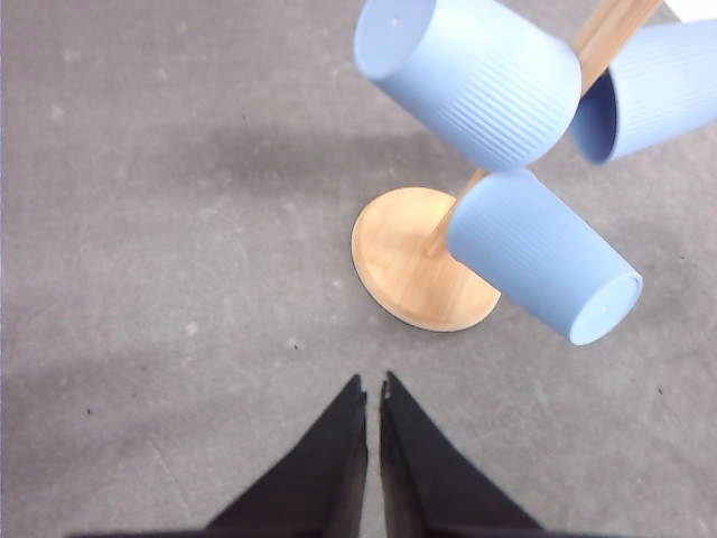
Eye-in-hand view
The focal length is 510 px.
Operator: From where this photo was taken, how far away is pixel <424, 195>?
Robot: 51.0 centimeters.
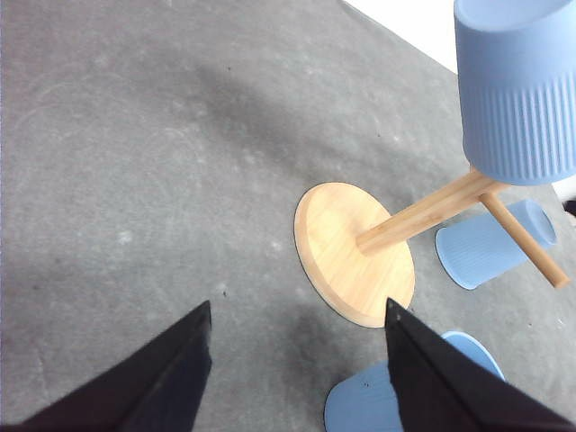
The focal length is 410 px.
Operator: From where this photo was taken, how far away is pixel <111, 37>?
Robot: 35.0 centimeters.
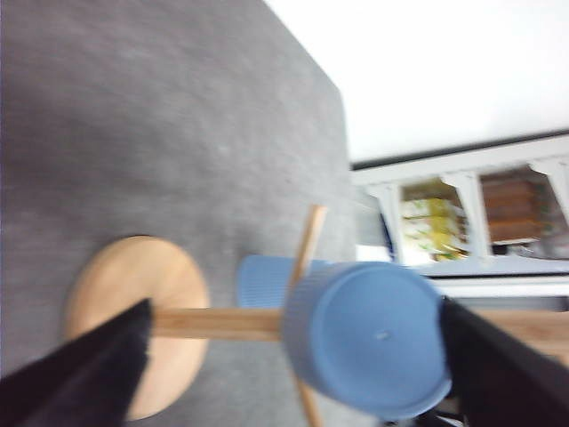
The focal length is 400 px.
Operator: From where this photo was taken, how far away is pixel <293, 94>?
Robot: 72.2 centimeters.
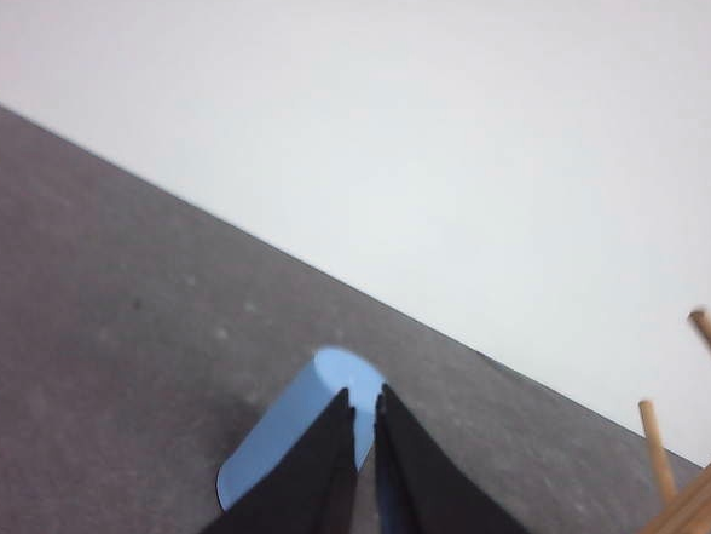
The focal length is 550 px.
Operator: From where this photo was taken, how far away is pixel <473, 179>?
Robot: 75.0 centimeters.
